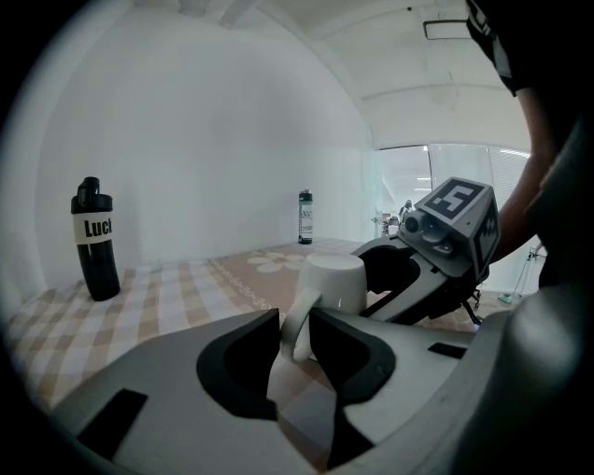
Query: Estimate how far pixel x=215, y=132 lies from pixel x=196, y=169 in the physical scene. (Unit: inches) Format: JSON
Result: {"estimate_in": 6}
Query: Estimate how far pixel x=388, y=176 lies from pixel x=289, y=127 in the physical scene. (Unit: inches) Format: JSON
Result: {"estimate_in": 123}
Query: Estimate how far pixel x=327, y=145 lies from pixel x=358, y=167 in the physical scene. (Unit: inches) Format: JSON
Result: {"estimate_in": 26}
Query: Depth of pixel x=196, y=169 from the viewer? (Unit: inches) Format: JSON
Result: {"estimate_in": 14}
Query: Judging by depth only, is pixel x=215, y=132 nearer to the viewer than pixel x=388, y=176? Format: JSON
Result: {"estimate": true}
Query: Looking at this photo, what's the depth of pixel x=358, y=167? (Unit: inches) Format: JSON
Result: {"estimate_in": 54}
